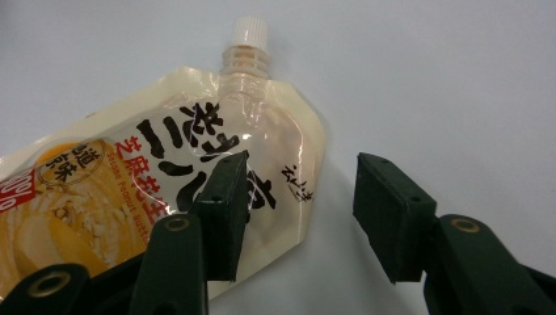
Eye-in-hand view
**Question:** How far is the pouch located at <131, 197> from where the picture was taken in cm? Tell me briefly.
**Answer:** Estimated at 10.2 centimeters.

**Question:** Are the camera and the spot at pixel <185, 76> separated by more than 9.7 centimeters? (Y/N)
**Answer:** Y.

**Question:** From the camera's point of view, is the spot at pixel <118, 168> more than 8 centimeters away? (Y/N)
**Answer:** Y.

